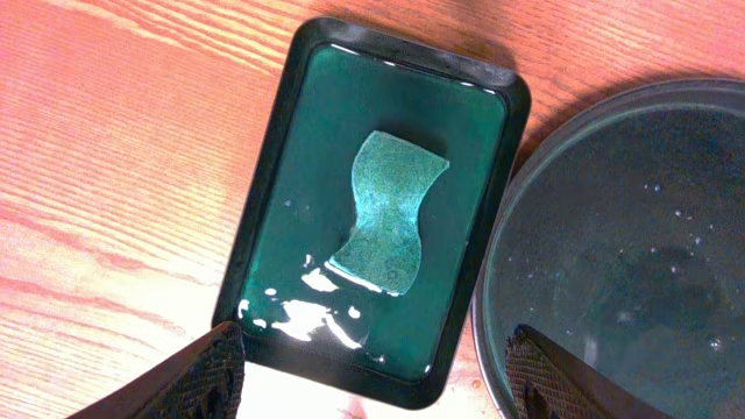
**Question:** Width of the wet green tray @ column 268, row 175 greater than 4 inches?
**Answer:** Yes

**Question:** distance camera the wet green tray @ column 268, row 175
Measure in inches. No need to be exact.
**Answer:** 12

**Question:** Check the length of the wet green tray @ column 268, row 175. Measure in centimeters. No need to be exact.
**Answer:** 28

